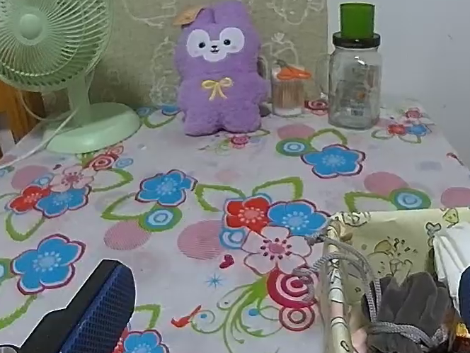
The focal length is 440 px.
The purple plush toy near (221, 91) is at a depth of 638 mm.
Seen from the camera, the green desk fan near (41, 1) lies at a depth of 475 mm.
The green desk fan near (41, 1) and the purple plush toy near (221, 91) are 294 mm apart.
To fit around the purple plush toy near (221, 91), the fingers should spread 120 mm.
